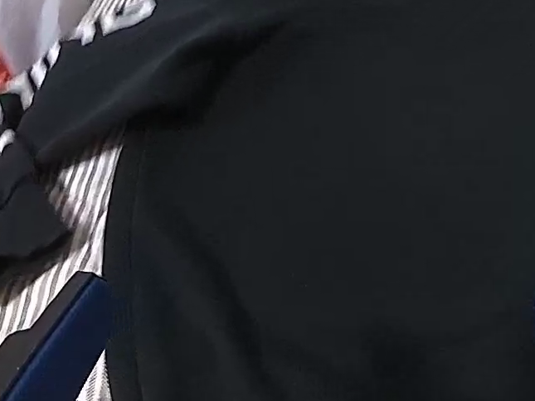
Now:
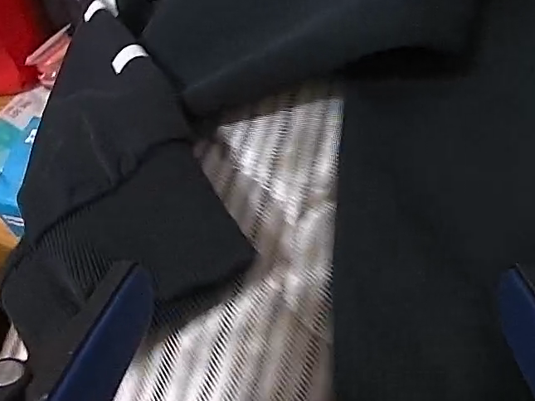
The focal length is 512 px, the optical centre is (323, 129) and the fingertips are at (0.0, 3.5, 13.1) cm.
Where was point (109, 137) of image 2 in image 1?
out of view
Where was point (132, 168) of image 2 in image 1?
[7, 197]
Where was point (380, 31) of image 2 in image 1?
[140, 102]
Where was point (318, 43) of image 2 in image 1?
[108, 113]
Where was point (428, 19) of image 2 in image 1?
[167, 89]
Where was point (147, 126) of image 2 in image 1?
[14, 173]
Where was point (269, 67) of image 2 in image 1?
[81, 131]
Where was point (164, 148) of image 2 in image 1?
[22, 184]
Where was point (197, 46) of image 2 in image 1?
[45, 126]
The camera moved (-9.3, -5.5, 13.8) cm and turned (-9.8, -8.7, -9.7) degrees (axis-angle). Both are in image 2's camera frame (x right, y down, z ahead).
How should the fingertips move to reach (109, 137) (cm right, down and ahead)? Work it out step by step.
In image 1: out of view, so can't triangulate
Estimated depth ≈ 19.8 cm
Right of the camera ≈ -8.8 cm
Down from the camera ≈ 0.3 cm
Offset = (right, down, depth) - fingertips = (-8.8, 0.3, 19.8) - (0.0, 3.5, 13.1) = (-8.8, -3.2, 6.7) cm
Between the fingers? no
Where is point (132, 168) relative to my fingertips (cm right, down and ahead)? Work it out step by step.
In image 1: (7, 197)
Lens distortion: large, but it has little effect on this depth
With the camera's turn undone = (7, 197) rotated by (9.8, 8.7, 9.7) degrees = (106, 64)
Parallax in y = 64 - 168 = -104 px
Pixels from centre = 64 - 129 = -65 px
Depth = (focal length * move down - pixels from centre * move ahead) / parallax = (512 * (-5.5) - (-65) * 13.8) / (-104) = (-2816 - (-897)) / (-104) = -1919 / (-104) = 18.5 cm
Right of the camera ≈ -7.3 cm
Down from the camera ≈ 1.5 cm
Offset = (right, down, depth) - fingertips = (-7.3, 1.5, 18.5) - (0.0, 3.5, 13.1) = (-7.3, -2.0, 5.4) cm
Between the fingers? no
